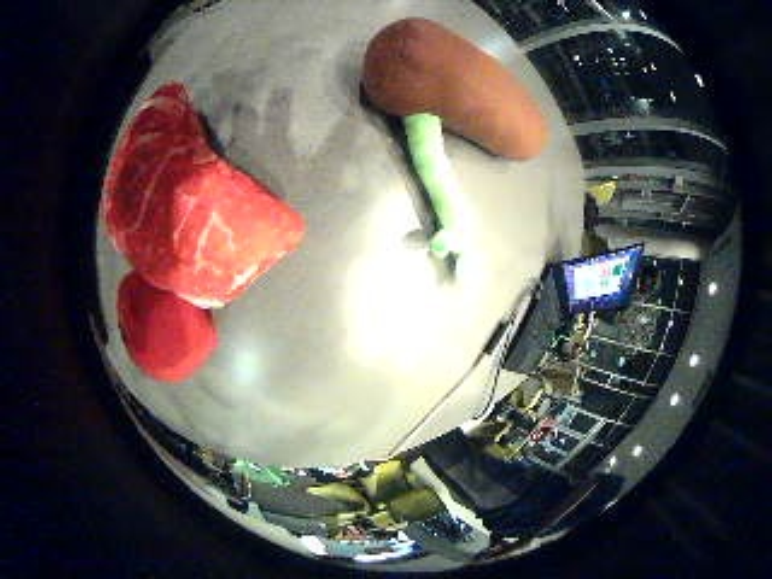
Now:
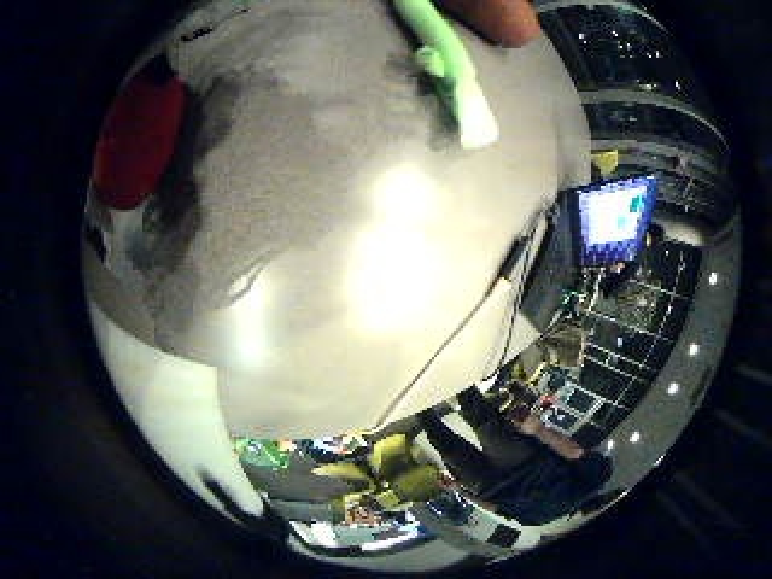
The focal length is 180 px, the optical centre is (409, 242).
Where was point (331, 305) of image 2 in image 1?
[371, 391]
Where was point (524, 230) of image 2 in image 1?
[508, 314]
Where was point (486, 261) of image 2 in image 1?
[474, 341]
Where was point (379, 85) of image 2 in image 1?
[403, 256]
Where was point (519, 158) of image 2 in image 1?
[509, 260]
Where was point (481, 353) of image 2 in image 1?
[469, 401]
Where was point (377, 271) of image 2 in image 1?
[399, 370]
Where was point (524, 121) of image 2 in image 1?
[518, 223]
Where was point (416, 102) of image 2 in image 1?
[429, 260]
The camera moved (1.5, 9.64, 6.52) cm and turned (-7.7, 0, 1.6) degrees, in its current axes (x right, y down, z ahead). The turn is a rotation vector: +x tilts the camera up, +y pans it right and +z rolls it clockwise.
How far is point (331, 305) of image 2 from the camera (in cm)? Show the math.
In image 1: (371, 391)
Lens distortion: too large to triangulate
Depth by eye ≈ 10.9 cm
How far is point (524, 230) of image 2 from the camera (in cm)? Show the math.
In image 1: (508, 314)
Lens distortion: too large to triangulate
Depth by eye ≈ 23.0 cm
